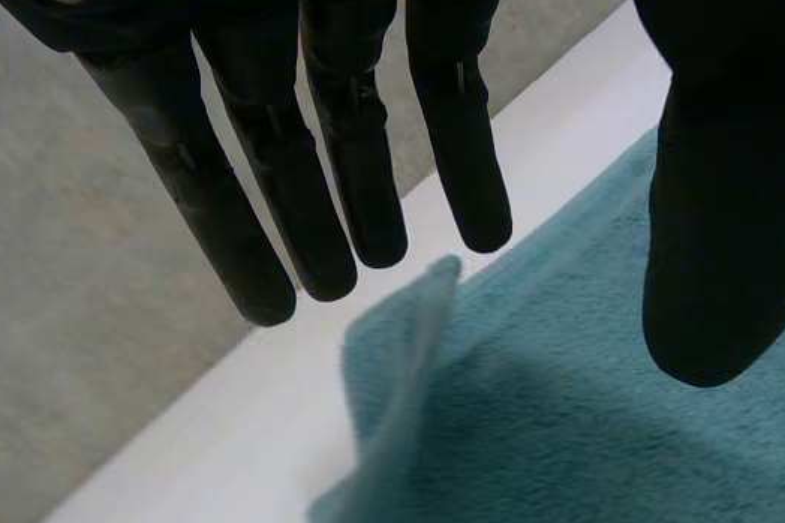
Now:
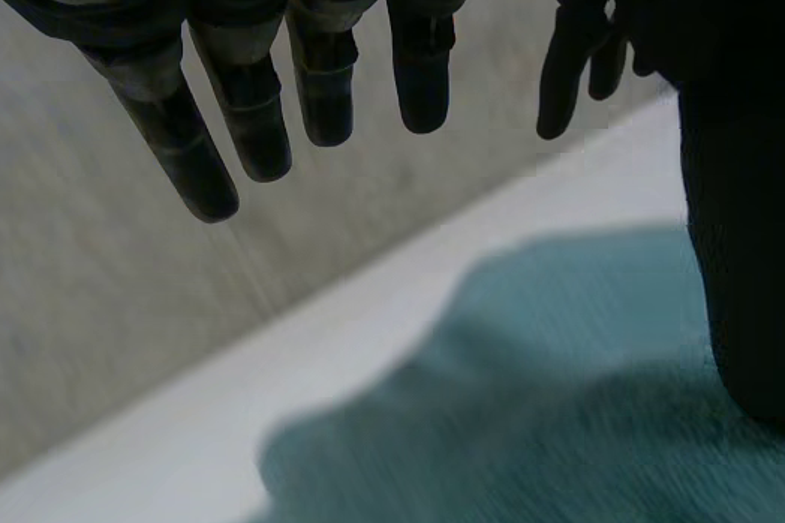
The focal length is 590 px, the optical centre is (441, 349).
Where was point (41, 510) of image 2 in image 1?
[326, 326]
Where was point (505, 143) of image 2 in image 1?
out of view
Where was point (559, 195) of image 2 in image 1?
out of view
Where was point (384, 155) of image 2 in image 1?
out of view
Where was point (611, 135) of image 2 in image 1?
out of view
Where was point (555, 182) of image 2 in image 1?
out of view
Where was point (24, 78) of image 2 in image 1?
out of view
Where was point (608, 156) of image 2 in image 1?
out of view
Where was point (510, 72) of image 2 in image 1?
out of view
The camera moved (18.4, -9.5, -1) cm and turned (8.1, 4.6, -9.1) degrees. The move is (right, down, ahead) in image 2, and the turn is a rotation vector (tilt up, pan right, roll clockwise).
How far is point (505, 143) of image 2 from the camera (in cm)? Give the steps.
In image 1: out of view, so can't triangulate
Depth ~ 73.7 cm
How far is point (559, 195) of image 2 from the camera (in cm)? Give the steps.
In image 1: out of view, so can't triangulate
Depth ~ 64.0 cm
